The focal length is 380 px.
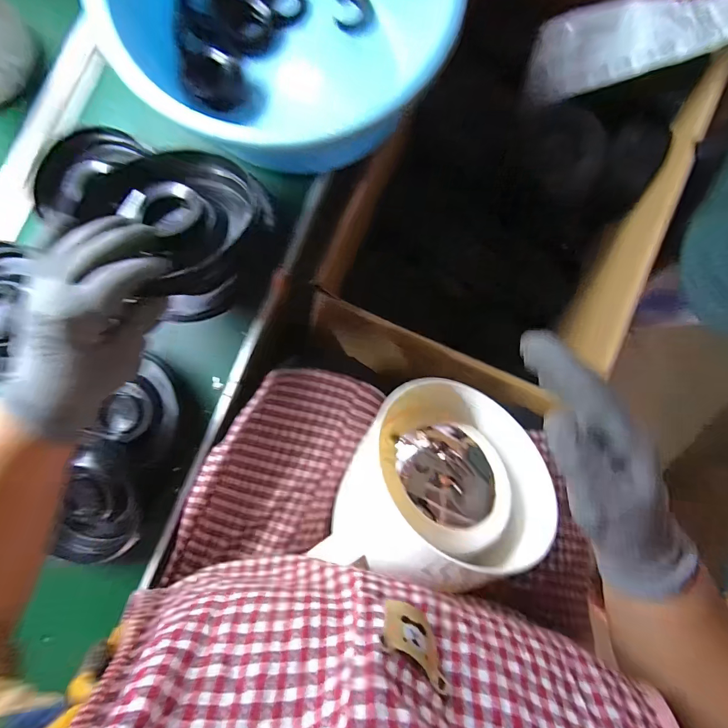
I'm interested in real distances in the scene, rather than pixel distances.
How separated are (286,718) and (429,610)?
0.097 meters

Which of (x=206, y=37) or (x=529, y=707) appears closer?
(x=529, y=707)

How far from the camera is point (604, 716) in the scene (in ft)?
0.675

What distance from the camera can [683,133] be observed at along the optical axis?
56.4 centimetres

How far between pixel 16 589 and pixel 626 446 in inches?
16.61

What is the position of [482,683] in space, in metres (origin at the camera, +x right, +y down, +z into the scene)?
(0.064, 0.171, 0.205)

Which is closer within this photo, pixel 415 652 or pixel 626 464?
pixel 415 652

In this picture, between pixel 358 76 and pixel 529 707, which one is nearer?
pixel 529 707

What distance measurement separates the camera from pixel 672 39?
1.774 ft

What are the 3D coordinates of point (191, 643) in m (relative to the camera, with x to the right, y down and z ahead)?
(-0.089, 0.144, 0.204)

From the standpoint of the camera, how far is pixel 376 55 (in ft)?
1.635

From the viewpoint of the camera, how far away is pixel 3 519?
0.267 metres

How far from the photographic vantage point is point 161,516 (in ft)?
1.546

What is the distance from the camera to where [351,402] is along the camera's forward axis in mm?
394

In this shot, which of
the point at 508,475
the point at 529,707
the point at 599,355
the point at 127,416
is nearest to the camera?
the point at 529,707

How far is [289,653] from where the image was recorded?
202 millimetres

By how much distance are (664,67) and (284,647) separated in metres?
0.848

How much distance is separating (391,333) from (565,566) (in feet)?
1.076

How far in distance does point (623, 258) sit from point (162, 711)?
703 mm

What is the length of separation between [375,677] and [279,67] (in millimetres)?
643

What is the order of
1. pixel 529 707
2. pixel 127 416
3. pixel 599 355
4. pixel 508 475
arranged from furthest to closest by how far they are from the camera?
1. pixel 599 355
2. pixel 127 416
3. pixel 508 475
4. pixel 529 707

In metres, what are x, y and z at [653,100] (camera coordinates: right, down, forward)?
(0.453, -0.412, 0.570)

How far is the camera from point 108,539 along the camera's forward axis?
17.56 inches
